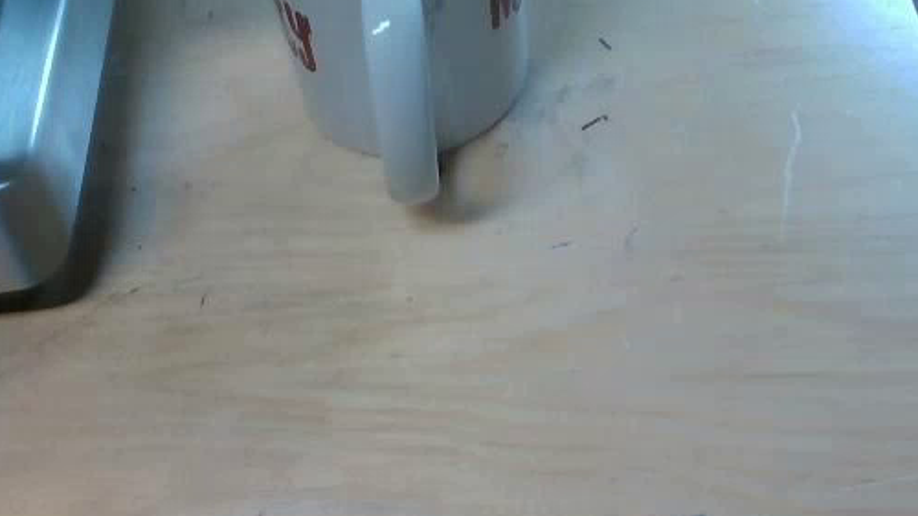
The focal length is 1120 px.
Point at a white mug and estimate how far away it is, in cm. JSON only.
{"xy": [388, 22], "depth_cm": 30.3}
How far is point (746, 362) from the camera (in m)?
0.315
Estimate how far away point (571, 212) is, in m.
0.355
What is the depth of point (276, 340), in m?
0.348
